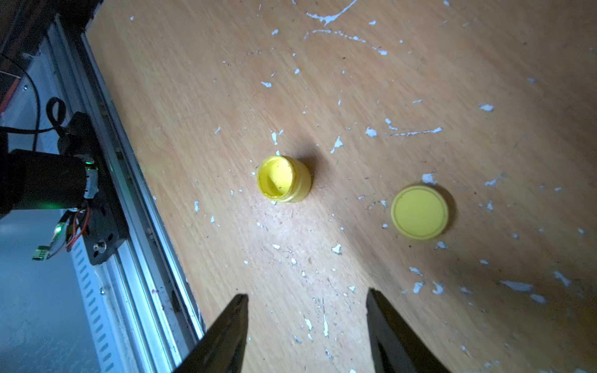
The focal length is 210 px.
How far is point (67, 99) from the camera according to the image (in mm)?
318

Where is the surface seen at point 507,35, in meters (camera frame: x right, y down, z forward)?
(0.127, -0.086, 0.129)

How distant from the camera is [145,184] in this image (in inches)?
10.25

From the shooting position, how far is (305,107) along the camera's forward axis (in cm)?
17.8

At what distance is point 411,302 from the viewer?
0.140 m

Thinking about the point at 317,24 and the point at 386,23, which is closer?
the point at 386,23

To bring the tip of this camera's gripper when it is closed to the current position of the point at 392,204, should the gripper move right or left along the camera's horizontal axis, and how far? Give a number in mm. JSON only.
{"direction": "right", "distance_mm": 60}

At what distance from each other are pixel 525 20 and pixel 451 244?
135mm

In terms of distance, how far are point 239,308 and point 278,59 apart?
0.614 ft

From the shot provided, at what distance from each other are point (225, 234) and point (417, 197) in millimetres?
167

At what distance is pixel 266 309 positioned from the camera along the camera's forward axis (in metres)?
0.182

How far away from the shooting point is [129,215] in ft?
0.851

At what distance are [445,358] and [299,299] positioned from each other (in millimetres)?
101

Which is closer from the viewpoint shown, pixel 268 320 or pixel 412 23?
pixel 412 23

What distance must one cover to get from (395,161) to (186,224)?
0.698 feet

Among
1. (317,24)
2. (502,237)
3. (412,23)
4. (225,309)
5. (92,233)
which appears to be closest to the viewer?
(225,309)

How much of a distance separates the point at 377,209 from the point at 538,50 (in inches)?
5.03

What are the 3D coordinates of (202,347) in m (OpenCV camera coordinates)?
(-0.033, 0.050, 0.069)

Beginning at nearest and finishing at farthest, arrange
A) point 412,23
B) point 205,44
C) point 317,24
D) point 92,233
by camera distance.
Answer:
1. point 412,23
2. point 317,24
3. point 205,44
4. point 92,233

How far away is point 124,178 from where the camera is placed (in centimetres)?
27.2

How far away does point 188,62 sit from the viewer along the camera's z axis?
23.8cm

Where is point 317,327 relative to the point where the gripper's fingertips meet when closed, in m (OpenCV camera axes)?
(0.011, 0.054, 0.069)

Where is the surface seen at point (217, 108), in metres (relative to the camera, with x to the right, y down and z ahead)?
(-0.088, -0.074, 0.217)

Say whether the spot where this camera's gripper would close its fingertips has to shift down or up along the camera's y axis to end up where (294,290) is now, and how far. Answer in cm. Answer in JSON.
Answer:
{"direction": "down", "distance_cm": 3.1}

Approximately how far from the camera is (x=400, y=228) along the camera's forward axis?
136 millimetres

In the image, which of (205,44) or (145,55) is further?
(145,55)

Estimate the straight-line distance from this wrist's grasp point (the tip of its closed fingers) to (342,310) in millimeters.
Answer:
78
